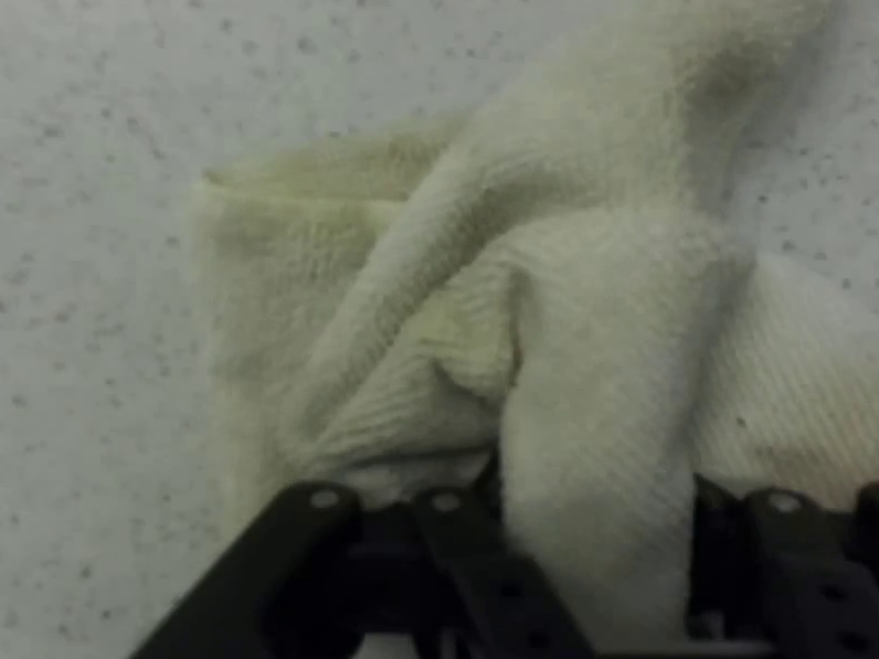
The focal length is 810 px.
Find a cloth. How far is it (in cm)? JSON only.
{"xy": [482, 276], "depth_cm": 13.5}
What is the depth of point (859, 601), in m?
0.09
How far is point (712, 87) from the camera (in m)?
0.14
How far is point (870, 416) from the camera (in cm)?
14.1
